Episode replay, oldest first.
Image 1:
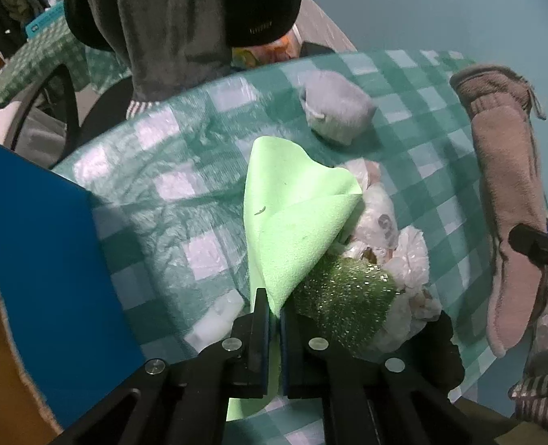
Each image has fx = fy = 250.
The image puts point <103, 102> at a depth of 427 millimetres.
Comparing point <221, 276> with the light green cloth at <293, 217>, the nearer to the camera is the light green cloth at <293, 217>.
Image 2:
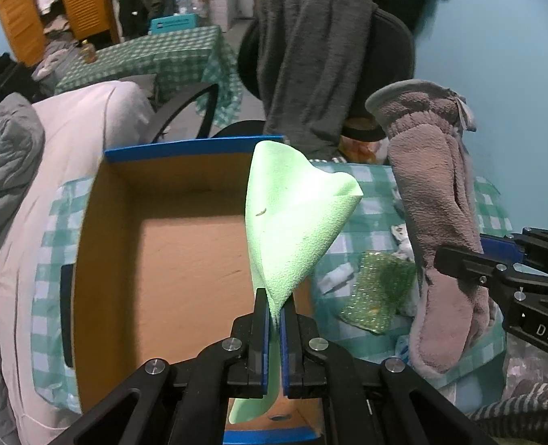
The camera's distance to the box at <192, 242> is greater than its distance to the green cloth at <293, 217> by 208 millimetres.
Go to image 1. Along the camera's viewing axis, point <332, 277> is 116 millimetres out.
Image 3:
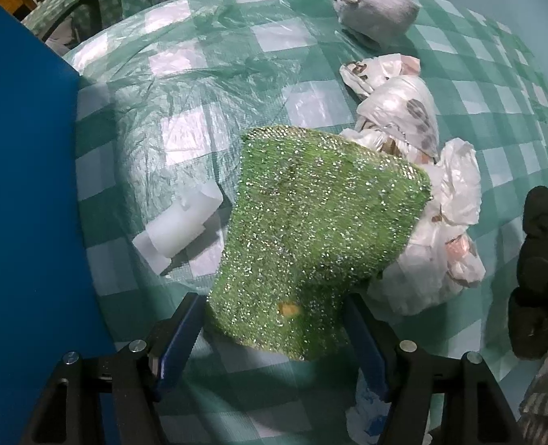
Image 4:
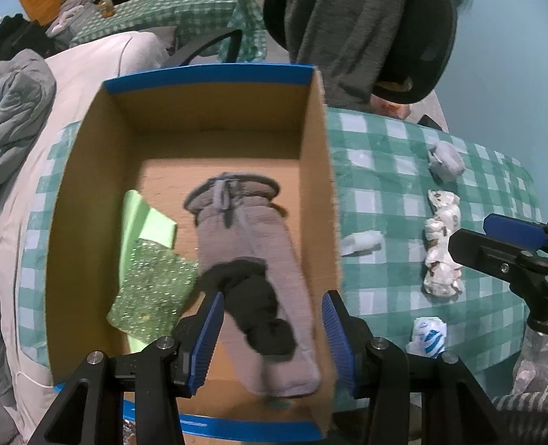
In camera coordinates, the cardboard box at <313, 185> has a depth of 220 millimetres.
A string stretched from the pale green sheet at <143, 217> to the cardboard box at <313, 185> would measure 194 millimetres.
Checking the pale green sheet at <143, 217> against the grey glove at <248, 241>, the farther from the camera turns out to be the pale green sheet.
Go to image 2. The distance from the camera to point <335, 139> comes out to 652 millimetres.
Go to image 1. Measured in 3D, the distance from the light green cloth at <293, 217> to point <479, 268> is 228 millimetres.
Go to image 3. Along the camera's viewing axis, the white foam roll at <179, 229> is 110 millimetres out.
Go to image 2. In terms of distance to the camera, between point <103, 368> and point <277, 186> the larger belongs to point <103, 368>.
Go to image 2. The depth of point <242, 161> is 299 millimetres.
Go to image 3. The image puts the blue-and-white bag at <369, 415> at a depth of 87 millimetres.
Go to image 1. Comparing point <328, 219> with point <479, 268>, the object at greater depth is point <479, 268>.
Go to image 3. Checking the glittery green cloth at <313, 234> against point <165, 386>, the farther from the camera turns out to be the glittery green cloth at <313, 234>.
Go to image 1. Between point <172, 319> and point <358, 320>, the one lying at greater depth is point <172, 319>.
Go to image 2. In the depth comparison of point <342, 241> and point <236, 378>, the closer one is point <236, 378>.
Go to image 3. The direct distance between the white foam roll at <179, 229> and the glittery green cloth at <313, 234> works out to 61 millimetres.
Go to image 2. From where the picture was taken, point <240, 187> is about 353 millimetres away.
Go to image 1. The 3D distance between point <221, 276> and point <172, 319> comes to 52 millimetres.
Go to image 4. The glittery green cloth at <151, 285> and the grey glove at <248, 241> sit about 118 millimetres from each other.
